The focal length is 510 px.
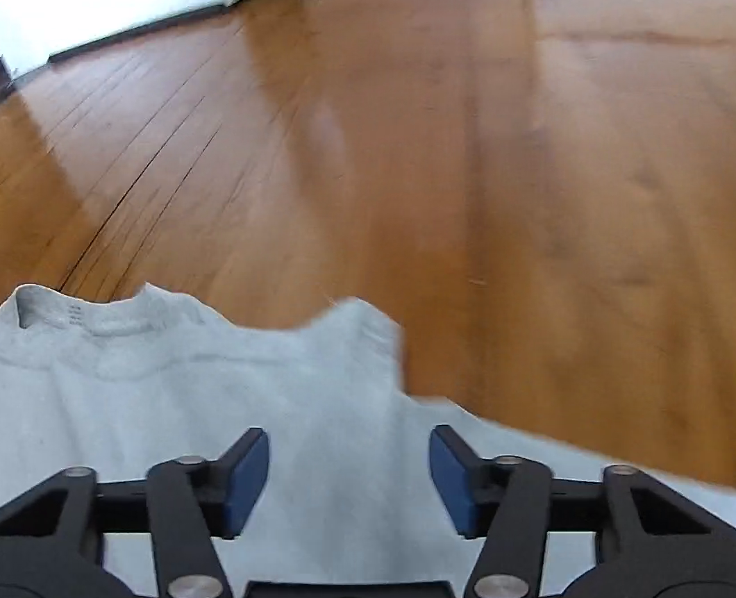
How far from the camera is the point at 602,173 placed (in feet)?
1.250

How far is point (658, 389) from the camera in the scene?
0.247 metres

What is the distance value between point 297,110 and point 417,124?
15.2 centimetres

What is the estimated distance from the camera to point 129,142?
1.995 feet

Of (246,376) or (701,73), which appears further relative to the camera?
(701,73)

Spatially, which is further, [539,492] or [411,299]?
[411,299]

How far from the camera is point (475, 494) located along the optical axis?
9.4 cm

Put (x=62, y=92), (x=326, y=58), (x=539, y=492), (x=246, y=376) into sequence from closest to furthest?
(x=539, y=492) → (x=246, y=376) → (x=326, y=58) → (x=62, y=92)

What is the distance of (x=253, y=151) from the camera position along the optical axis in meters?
0.502

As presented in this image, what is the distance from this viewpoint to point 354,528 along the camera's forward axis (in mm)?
226

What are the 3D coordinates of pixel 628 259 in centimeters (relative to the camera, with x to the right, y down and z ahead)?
(17.3, -2.8, 31.3)

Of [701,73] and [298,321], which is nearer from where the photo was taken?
[298,321]

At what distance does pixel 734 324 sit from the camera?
0.859 ft

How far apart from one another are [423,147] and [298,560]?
1.151 feet

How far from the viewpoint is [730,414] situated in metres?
0.225

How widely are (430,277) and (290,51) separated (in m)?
0.558

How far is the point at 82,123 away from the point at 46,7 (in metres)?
0.784

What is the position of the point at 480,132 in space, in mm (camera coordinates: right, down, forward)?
(103, -152, 450)

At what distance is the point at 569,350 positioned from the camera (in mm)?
276

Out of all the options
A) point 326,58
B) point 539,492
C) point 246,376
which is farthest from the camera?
point 326,58

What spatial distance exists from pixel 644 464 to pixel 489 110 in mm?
369

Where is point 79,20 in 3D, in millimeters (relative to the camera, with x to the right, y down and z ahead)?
(-774, -777, 1108)

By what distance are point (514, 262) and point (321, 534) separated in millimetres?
206
